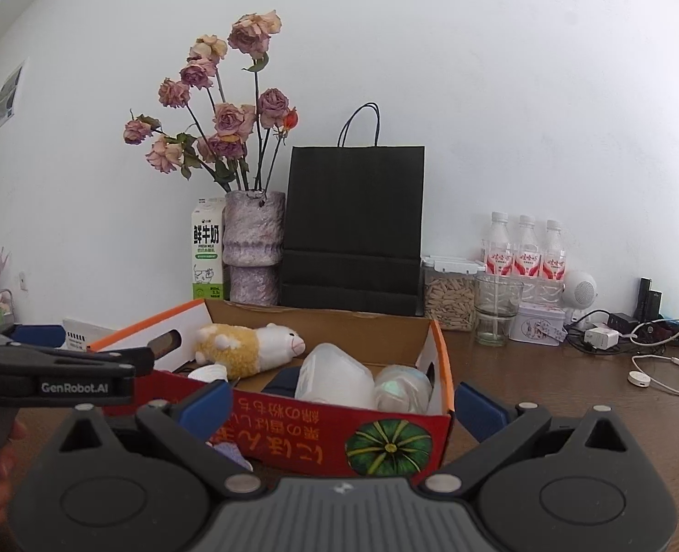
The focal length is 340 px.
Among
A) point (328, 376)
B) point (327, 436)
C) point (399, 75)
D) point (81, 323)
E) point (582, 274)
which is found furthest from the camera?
point (81, 323)

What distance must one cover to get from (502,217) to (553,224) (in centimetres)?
11.8

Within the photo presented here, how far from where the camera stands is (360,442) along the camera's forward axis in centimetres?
20.9

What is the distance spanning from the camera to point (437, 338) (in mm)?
348

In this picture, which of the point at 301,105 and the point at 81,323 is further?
the point at 81,323

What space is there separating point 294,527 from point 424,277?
0.579 metres

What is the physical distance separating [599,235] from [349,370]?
67.4 cm

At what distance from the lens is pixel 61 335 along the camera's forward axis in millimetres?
214

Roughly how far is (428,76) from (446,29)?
5.86 inches

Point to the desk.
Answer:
[574,412]

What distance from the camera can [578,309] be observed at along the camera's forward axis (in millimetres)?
579

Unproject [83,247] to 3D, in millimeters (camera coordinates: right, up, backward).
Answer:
(-865, 114, -916)

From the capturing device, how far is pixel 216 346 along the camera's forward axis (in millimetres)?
362

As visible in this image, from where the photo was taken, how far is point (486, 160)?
63.7cm

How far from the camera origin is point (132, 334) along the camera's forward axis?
1.063 feet

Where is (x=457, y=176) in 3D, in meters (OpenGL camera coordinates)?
(0.242, 0.209, -0.656)

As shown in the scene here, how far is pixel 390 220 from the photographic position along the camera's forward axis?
588mm
